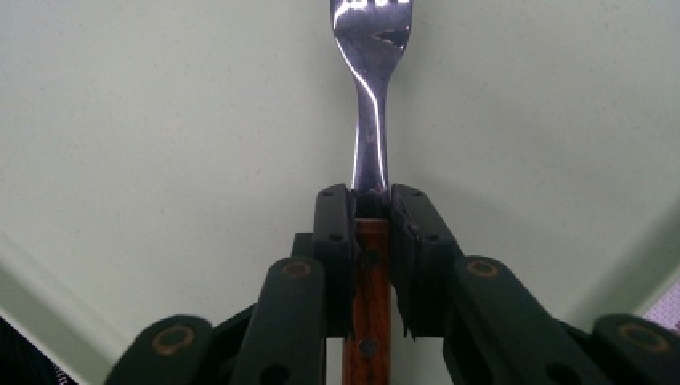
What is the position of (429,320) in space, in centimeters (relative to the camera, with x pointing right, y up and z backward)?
(2.0, -2.8, -7.6)

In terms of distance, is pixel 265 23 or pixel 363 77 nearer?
pixel 363 77

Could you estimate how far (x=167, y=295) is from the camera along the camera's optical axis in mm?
142

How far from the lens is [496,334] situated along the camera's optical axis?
51mm

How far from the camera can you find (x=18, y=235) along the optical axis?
148 millimetres

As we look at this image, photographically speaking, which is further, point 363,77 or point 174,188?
point 174,188

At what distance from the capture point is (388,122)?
5.03 inches

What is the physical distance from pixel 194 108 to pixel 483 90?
109 mm

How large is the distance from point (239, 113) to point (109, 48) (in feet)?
0.201

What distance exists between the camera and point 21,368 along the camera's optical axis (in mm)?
154

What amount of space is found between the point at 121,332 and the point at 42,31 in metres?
0.130

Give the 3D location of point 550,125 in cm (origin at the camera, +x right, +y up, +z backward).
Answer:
(7.3, 2.3, -12.0)

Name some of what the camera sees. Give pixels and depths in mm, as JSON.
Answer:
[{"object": "tines", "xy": [369, 16], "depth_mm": 90}, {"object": "fork", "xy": [372, 103], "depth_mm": 94}]

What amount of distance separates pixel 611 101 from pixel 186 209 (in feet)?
0.523

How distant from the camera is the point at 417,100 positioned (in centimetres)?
12.6

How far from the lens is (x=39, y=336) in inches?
5.30

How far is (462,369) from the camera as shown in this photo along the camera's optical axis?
66mm

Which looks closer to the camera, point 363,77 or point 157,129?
point 363,77
